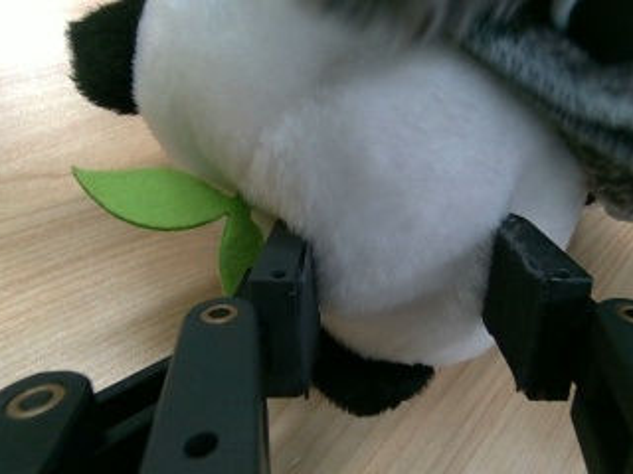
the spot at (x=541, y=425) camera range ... 6.1 in
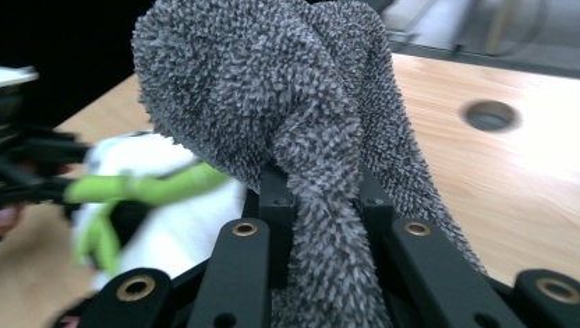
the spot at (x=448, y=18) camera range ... 65.5 in
